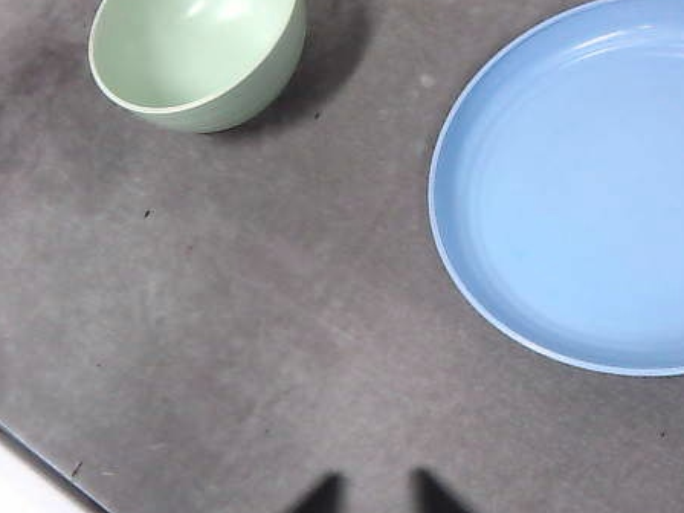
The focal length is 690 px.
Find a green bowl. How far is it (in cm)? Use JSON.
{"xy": [199, 40], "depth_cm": 44.9}
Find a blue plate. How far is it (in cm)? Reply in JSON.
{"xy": [646, 177], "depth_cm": 34.2}
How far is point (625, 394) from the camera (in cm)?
31.4
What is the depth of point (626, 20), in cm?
36.0
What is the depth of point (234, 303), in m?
0.391
